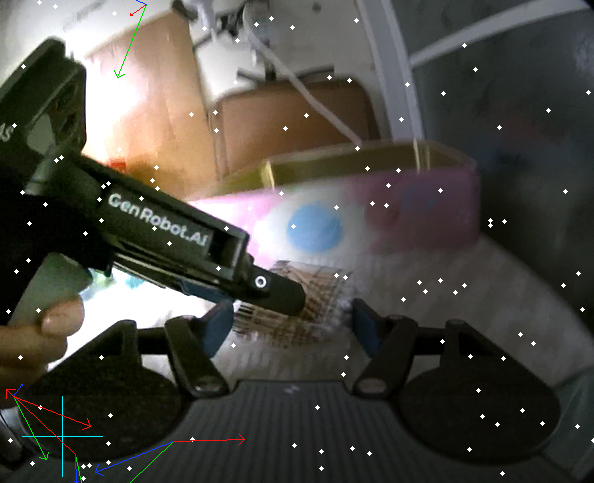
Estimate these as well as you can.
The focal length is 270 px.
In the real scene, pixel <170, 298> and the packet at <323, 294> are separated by 174 mm, point to point.
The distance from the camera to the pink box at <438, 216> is 208 mm.
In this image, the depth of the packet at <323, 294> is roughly 132 mm.
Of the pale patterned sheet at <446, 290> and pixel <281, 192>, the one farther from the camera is pixel <281, 192>.
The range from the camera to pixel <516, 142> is 252 mm.
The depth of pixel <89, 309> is 258 mm.
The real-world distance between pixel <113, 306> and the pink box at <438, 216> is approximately 337 mm.
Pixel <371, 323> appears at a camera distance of 101 mm.
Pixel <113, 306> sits 255 mm from the camera.
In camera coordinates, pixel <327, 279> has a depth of 138 mm.
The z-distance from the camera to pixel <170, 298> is 244 mm.
